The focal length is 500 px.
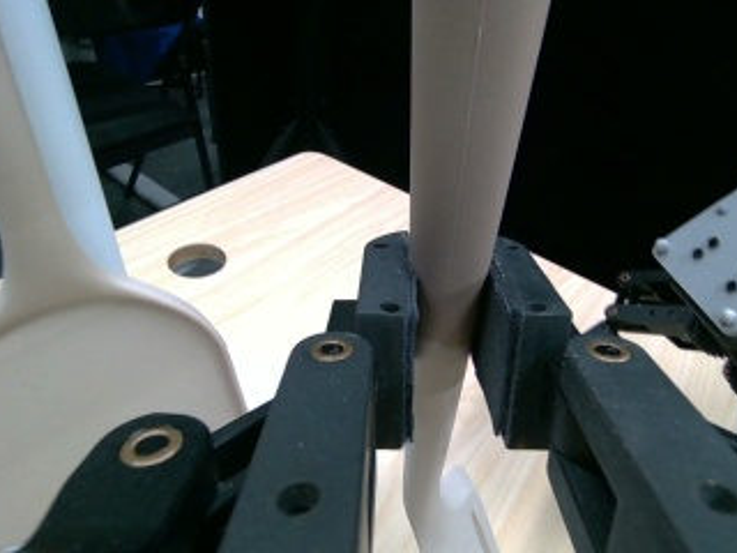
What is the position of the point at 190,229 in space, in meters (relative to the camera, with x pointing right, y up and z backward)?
(-0.172, 0.046, -0.499)

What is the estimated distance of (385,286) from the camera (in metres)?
0.091

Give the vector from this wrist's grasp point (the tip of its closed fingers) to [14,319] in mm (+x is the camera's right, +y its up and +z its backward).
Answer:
(-117, -10, -37)

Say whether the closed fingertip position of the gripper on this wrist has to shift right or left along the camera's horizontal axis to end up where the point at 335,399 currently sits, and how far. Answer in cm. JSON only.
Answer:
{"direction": "left", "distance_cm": 2.3}

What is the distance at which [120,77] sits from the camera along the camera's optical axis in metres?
1.269

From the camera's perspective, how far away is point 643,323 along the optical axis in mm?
263

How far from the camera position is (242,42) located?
131.2 centimetres

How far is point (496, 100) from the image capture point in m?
0.070

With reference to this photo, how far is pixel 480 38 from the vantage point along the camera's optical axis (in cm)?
6.4

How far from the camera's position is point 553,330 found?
0.079 metres

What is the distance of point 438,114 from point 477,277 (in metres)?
0.033

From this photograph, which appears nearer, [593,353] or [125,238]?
[593,353]

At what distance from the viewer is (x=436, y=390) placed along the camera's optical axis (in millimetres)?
115

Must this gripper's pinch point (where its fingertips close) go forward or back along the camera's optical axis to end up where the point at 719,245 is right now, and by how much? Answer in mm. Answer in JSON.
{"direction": "forward", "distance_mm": 81}

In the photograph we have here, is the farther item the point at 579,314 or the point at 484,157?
the point at 579,314

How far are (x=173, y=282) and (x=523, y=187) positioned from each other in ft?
3.412

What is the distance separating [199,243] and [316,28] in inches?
41.60

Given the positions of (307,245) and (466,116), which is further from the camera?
(307,245)

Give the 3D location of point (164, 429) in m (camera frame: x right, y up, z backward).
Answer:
(-0.025, -0.019, -0.064)

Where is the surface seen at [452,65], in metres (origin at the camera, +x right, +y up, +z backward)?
(0.012, 0.029, -0.068)

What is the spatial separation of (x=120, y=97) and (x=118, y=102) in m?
0.022

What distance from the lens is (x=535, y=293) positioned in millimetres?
85

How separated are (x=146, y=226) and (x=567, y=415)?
0.488 metres

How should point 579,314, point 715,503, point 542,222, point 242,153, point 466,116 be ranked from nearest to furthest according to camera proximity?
1. point 715,503
2. point 466,116
3. point 579,314
4. point 542,222
5. point 242,153

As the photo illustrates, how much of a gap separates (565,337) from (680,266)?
0.518 ft

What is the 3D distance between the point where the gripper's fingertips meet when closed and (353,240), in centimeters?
40.7

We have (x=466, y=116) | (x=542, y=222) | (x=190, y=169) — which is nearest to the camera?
(x=466, y=116)
